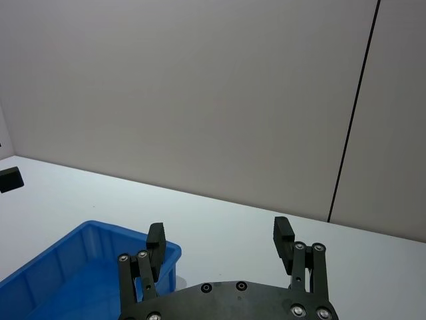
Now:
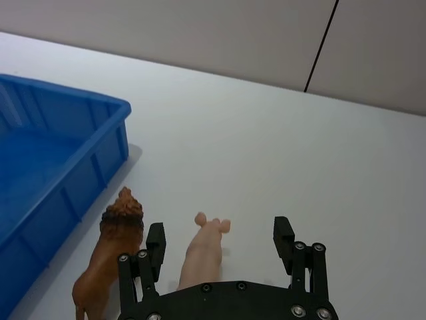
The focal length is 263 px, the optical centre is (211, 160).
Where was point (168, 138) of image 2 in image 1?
[208, 270]
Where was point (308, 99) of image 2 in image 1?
[330, 227]
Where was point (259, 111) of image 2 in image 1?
hidden
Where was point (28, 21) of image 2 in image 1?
[106, 164]
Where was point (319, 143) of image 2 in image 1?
[343, 277]
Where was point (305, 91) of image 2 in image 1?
[328, 221]
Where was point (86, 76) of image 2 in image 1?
[144, 209]
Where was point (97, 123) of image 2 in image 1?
hidden
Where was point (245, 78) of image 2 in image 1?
[273, 209]
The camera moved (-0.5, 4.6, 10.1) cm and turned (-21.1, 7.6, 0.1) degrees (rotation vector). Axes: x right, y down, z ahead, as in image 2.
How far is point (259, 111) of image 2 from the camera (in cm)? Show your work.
Same point in image 1: hidden, so can't triangulate
Estimated depth ≈ 43.3 cm
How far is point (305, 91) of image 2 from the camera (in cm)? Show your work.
Same point in image 1: (328, 221)
Lens distortion: small
With the camera's turn undone = (328, 221) rotated by (21.1, -7.6, -0.1) degrees = (287, 122)
Shift in y = 122 - 91 = 31 px
Pixels from centre = 122 - 160 = -38 px
Depth = (focal length × move down - pixels from centre × move ahead) / shift = (263 × 4.6 - (-38) × 10.1) / 31 = (1209.8 - (-383.8)) / 31 = 1593.6 / 31 = 51.4 cm
